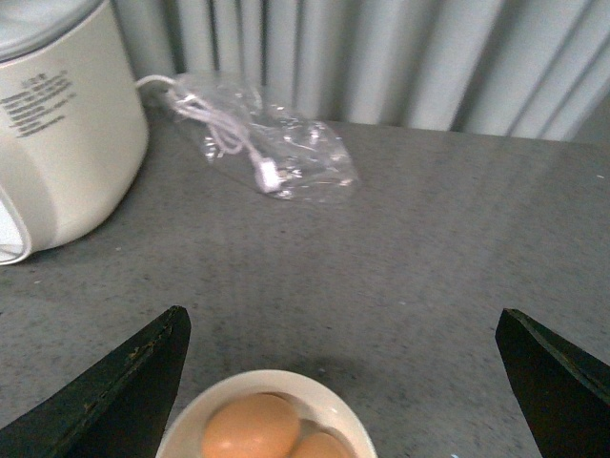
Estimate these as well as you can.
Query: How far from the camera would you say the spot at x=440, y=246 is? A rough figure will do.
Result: 38 centimeters
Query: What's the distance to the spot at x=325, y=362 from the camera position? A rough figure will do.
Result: 29 centimeters
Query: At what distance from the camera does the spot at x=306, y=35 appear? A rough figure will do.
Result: 43 centimeters
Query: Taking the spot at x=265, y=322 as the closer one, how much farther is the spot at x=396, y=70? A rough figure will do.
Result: 17 centimeters
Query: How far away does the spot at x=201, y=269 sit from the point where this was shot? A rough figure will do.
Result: 33 centimeters
